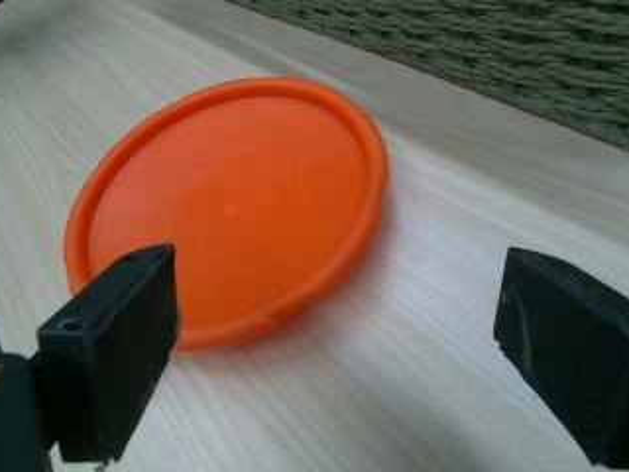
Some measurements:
### Find an orange disc. Give the pixel, then the depth in cm.
[242, 185], 20.9cm

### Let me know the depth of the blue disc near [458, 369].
No blue disc in view, so I can't say.

### From this vantage point, how far off is pixel [339, 339]?
16.1cm

